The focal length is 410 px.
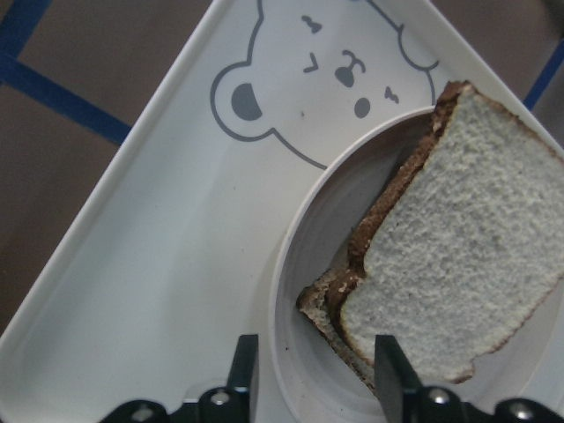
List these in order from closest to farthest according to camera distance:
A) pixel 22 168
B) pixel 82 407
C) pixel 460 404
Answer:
pixel 460 404
pixel 22 168
pixel 82 407

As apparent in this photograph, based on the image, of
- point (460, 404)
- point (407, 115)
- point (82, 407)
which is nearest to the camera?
point (460, 404)

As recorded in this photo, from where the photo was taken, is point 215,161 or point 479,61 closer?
point 215,161

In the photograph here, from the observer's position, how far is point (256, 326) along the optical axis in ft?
0.670

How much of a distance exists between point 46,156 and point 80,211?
0.97 inches

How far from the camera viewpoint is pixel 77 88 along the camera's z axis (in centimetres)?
16.1

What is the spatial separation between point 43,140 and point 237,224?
0.085 meters

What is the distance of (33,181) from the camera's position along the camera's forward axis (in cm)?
15.9

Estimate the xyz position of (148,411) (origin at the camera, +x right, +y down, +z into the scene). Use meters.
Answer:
(-0.034, 0.050, 0.103)

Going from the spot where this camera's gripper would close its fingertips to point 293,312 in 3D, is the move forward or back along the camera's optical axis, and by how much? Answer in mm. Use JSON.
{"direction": "forward", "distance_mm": 50}

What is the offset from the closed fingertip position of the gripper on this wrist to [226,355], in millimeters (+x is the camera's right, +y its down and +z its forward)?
(-41, 12, 40)

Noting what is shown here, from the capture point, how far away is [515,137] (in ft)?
0.663

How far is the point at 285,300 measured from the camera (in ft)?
0.681

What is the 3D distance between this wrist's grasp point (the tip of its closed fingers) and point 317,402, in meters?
0.080

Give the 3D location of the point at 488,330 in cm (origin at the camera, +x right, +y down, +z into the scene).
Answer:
(11.0, 6.4, 22.1)

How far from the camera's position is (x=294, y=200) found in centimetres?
20.0

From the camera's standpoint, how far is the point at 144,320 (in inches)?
7.20

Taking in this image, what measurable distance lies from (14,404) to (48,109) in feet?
0.395

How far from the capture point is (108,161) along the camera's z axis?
0.552 ft

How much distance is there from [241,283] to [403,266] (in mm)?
78

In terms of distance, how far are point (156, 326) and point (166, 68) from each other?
0.114 metres

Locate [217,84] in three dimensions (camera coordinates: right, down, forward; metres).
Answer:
(-0.029, -0.057, 0.180)

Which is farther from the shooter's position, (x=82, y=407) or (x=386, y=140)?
(x=386, y=140)

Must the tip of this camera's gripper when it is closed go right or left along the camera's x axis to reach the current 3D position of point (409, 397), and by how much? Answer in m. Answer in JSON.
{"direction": "right", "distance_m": 0.023}

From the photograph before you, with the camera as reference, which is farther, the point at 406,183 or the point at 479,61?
the point at 479,61

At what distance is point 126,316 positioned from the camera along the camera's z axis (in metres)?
0.179

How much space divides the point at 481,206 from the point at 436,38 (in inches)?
3.60
